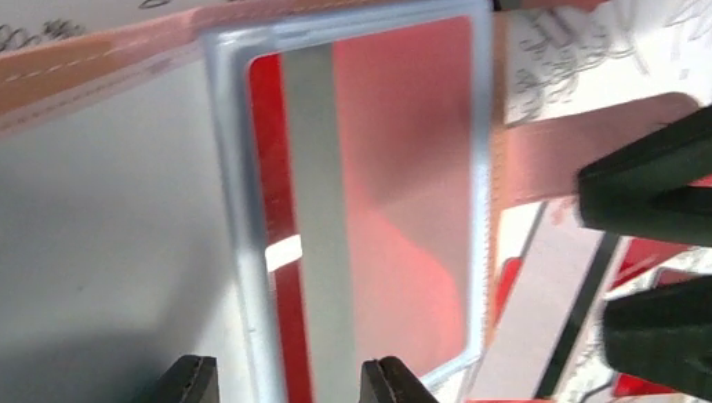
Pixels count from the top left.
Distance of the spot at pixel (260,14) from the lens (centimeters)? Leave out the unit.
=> 10.9
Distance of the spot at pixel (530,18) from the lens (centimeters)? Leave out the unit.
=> 15.4
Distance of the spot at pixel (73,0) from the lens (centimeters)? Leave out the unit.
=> 8.9
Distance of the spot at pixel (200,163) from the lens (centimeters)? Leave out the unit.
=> 10.4
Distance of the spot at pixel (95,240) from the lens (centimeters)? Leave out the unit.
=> 9.7
